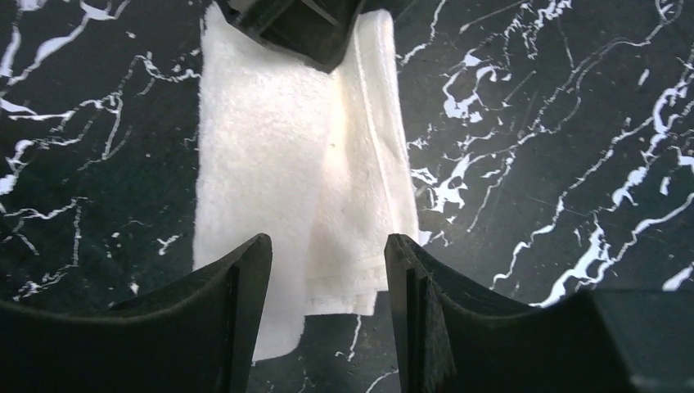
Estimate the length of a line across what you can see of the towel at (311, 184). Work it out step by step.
Real size ≈ 12.2 cm
Endpoints: (198, 181), (412, 188)
Apparent size = √((412 − 198)² + (188 − 181)²) = 214 px
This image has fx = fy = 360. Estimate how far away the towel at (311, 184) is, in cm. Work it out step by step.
Depth = focal length × real size / apparent size = 360 × 12.2 / 214 = 20.5 cm
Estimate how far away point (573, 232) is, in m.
0.223
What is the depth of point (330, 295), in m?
0.219
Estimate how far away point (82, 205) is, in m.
0.213
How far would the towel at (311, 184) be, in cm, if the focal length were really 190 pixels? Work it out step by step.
Depth = focal length × real size / apparent size = 190 × 12.2 / 214 = 10.8 cm
